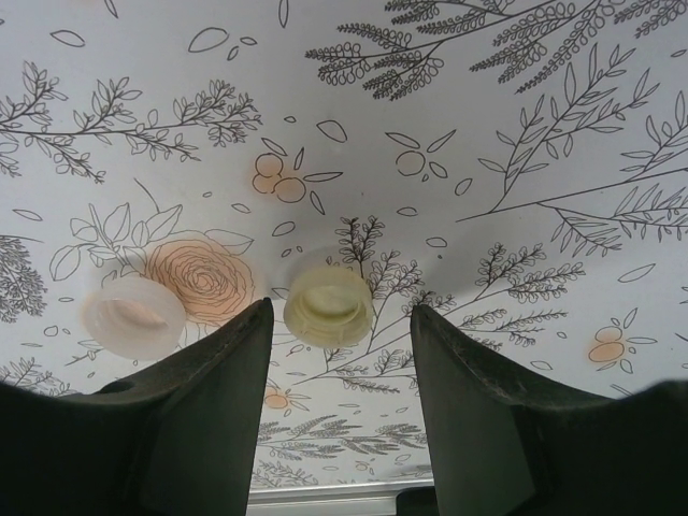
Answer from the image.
Looking at this photo, is the surface at (438, 31) farther from the camera than the surface at (410, 273)?
=> no
what's the real distance the yellowish cap seen at (328, 305) to the pale translucent cap seen at (134, 315)
=> The distance is about 3 inches.
Could you estimate how far the surface at (252, 423) is from the camera?
=> Roughly 5 inches from the viewpoint.
